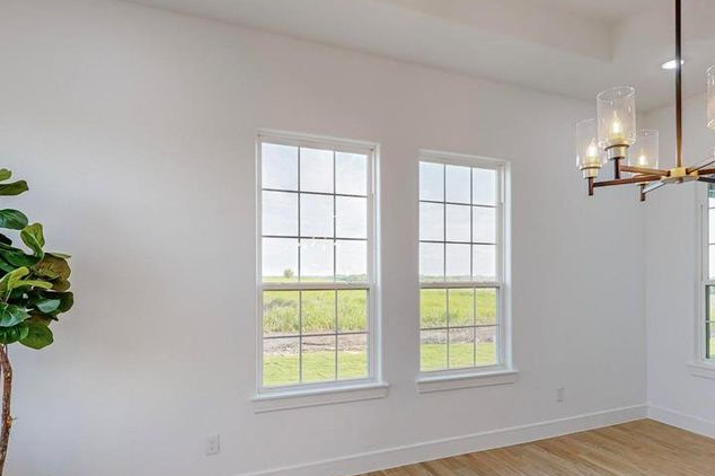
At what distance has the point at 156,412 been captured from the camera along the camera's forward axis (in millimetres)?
2726

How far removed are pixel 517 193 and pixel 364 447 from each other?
237cm

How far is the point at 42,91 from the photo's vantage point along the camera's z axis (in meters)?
2.69

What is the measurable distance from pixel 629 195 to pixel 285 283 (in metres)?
3.37

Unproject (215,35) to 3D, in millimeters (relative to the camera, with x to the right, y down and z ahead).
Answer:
(-883, -1264, 3057)

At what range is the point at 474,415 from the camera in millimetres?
3524

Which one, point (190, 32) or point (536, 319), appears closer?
point (190, 32)

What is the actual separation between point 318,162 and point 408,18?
109cm

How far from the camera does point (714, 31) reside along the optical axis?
3.13m

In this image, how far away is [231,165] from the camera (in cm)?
302

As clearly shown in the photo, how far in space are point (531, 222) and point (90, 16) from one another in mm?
3376

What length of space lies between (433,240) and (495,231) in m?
0.62

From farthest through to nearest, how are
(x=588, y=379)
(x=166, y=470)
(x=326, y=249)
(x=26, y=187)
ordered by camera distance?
1. (x=588, y=379)
2. (x=326, y=249)
3. (x=166, y=470)
4. (x=26, y=187)

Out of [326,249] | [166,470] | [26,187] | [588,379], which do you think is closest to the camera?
[26,187]

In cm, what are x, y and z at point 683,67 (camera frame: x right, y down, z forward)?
(252, -131, 350)

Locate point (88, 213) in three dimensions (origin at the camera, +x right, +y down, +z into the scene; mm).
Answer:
(-1517, -126, 2697)

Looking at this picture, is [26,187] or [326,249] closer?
[26,187]

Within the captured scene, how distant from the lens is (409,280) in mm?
3397

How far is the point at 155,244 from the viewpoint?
2814mm

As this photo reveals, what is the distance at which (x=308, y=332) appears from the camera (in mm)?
3179

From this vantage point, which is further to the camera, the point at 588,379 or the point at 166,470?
the point at 588,379

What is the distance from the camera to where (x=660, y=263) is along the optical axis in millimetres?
4200

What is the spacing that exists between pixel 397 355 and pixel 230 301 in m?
1.26
